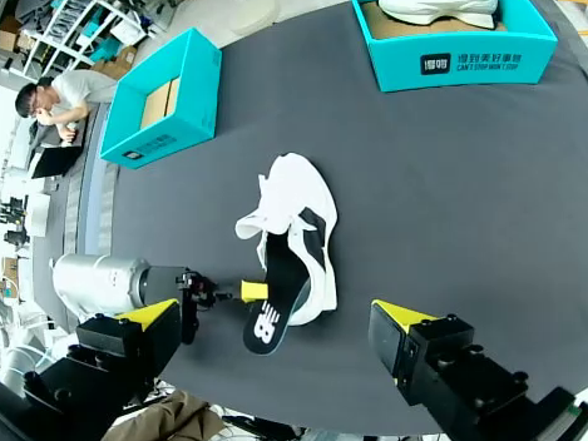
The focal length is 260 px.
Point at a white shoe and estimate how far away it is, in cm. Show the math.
Pixel: (297, 204)
Edges: (261, 175), (336, 306)
Span in the image = √((336 - 261)² + (306 - 175)²) = 151 px
True span ≈ 25.2 cm
Distance from the camera = focal length · true span / span in the image = 260 · 25.2 / 151 = 43.4 cm
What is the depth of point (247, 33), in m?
1.224
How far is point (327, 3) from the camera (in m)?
1.494
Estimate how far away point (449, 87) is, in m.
0.381
